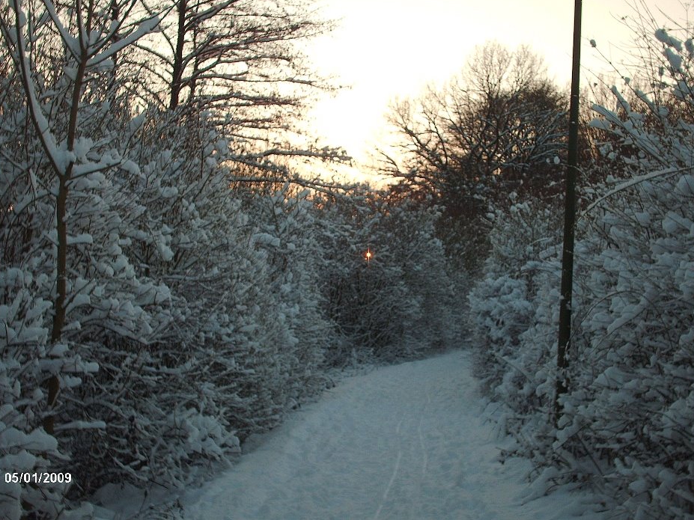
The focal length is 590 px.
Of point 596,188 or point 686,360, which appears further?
point 596,188

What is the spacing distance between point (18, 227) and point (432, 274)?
21898mm

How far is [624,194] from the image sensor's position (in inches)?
231

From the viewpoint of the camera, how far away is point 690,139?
4959 mm

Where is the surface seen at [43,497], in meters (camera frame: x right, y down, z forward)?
(-2.12, 1.66, 4.08)

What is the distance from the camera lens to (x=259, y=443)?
9.26 metres

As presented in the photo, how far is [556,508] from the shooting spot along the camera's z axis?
6.14 m

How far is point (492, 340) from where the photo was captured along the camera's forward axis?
13.7m

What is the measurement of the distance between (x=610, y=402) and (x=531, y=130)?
84.9ft

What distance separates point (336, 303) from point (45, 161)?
17.8m

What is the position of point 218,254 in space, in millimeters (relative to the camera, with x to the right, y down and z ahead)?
(-1789, -84, 8131)

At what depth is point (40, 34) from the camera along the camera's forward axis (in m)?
5.30

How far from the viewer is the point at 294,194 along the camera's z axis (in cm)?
1579

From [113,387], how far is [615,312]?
15.4 feet

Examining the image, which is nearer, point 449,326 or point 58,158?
point 58,158

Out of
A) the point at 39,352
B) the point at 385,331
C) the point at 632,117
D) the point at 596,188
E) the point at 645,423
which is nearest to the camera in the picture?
the point at 39,352

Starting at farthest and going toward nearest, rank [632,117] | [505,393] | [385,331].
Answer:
[385,331]
[505,393]
[632,117]

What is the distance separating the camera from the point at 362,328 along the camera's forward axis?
22.6m

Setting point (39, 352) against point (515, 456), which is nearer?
point (39, 352)

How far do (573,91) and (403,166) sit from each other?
80.3 ft

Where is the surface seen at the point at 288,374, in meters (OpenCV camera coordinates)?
(-1.12, 2.20, 11.26)

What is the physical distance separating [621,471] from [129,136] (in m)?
5.86

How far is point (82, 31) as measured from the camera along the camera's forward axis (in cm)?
434
